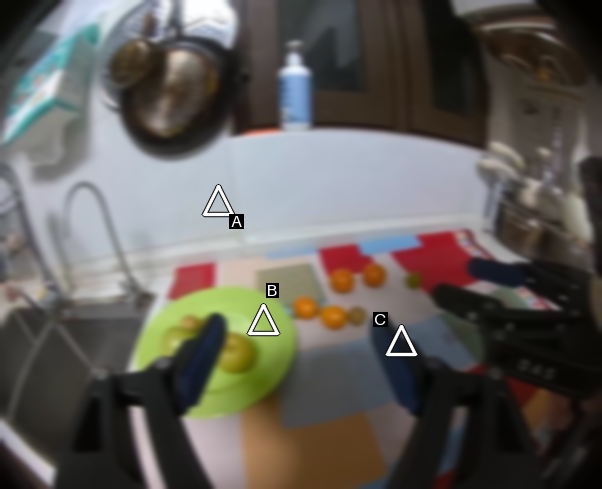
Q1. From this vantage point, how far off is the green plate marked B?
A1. 31 centimetres.

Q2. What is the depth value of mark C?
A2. 9 centimetres.

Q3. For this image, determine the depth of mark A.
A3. 41 centimetres.

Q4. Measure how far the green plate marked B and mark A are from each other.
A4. 24 centimetres.

